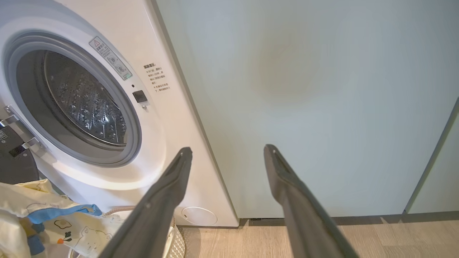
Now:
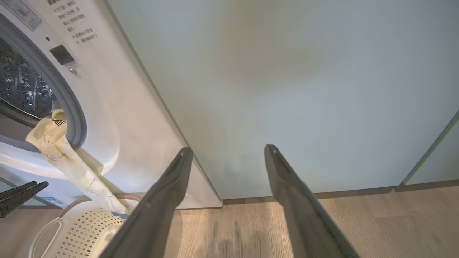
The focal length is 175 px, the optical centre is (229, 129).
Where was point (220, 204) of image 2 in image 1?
[236, 223]
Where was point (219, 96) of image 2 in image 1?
[244, 129]
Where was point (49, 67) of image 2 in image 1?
[127, 103]
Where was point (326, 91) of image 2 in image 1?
[322, 128]
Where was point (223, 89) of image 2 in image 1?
[247, 124]
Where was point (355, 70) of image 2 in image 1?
[342, 114]
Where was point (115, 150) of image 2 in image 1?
[160, 165]
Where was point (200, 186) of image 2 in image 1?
[220, 203]
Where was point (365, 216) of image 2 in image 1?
[374, 244]
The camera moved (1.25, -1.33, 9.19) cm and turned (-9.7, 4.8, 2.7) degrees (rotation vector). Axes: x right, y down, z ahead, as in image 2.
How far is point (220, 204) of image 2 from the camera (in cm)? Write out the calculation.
Same point in image 1: (236, 223)
Lens distortion: small
With the camera's turn undone = (236, 223) rotated by (9.7, -4.8, -2.7) degrees = (225, 188)
Disparity in y = 188 − 204 = -16 px
Pixels from centre = 188 − 129 = 59 px
Depth = (focal length × move down − pixels from centre × move ahead) / disparity = (175 × (-1.33) − 59 × 9.19) / (-16) = (-232.75 − 542.21) / (-16) = -774.96 / (-16) = 48.4 cm
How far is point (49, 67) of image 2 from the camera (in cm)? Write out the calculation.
Same point in image 1: (127, 103)
Lens distortion: too large to triangulate
Estimated depth ≈ 23.2 cm
